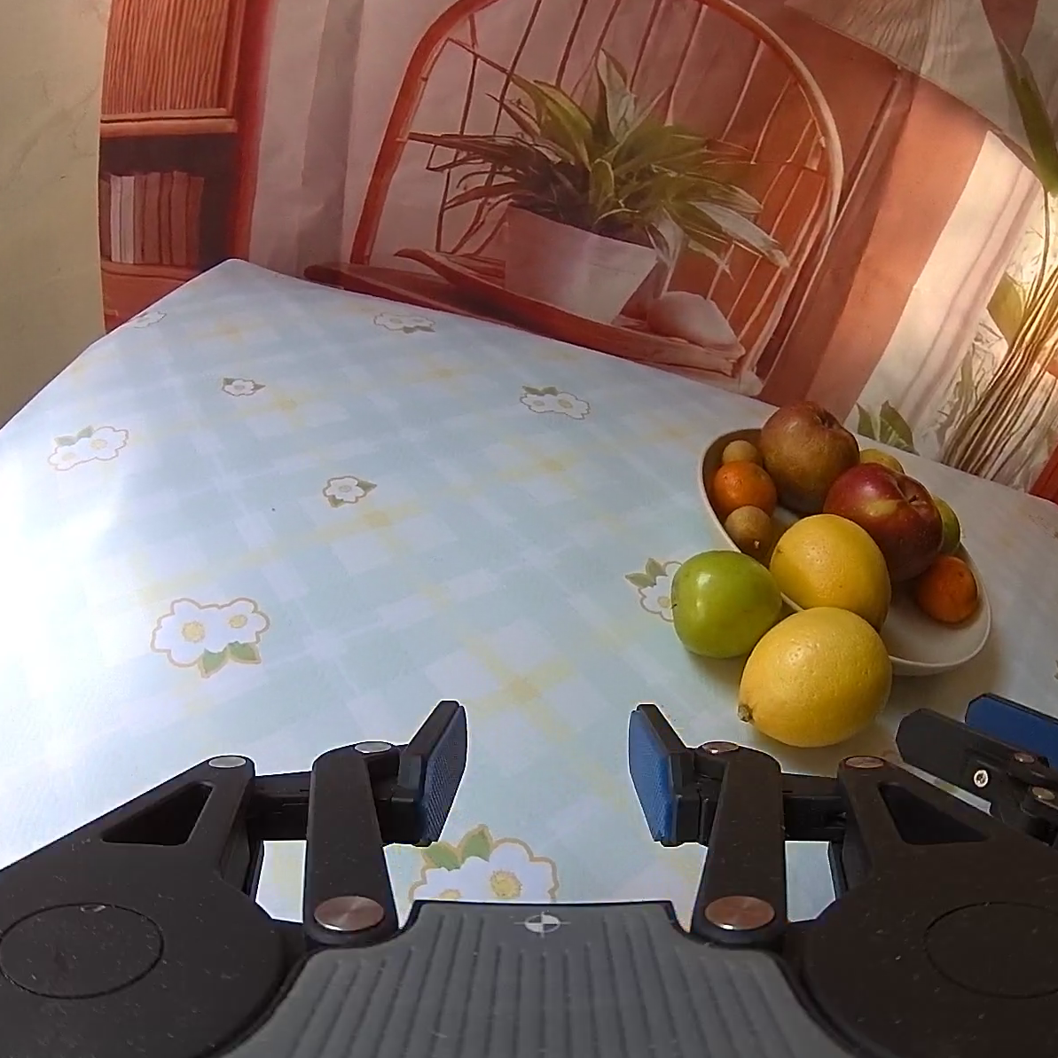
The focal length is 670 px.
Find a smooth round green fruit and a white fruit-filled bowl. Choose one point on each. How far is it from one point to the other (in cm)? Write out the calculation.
Smooth round green fruit: pixel (726, 599), depth ≈ 25.9 cm
White fruit-filled bowl: pixel (919, 643), depth ≈ 32.1 cm
Offset across the image ≈ 13.6 cm
Depth offset = 32.1 - 25.9 = 6.2 cm
Total distance = sqrt(offset across the image^2 + depth offset^2) = sqrt(13.6^2 + 6.2^2) = 14.9 cm
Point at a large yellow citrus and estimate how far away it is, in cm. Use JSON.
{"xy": [815, 679], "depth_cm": 22.9}
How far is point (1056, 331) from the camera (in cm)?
52.7
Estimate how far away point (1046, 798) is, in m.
0.129
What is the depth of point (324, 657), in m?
0.236
